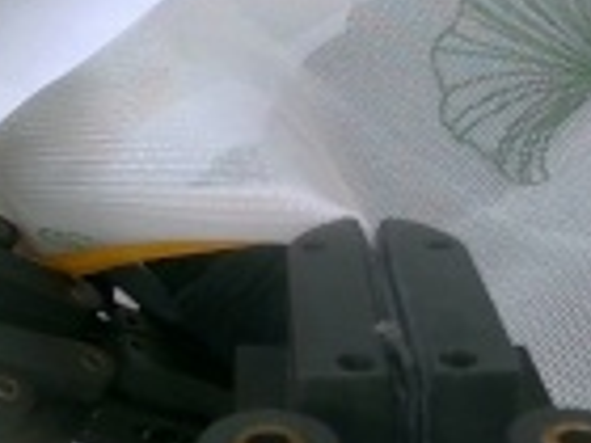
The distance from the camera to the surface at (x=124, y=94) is 18 cm.
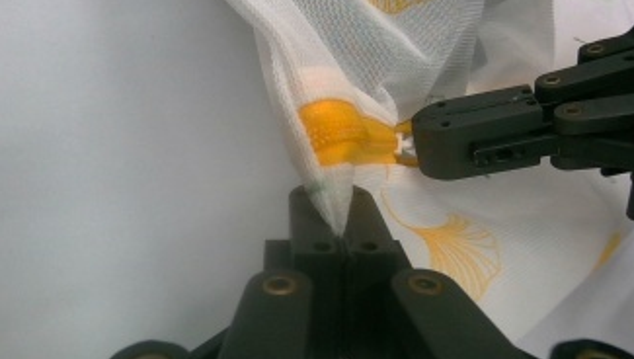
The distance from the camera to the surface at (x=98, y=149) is 14 cm.
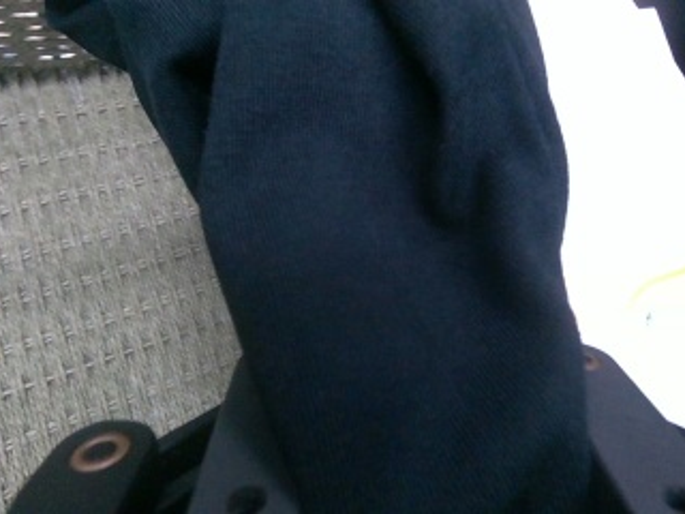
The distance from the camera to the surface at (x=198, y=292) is 30 cm.
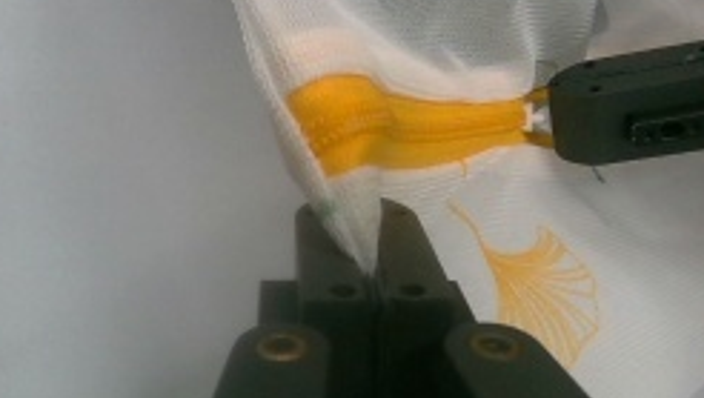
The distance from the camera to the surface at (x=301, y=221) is 11 cm.
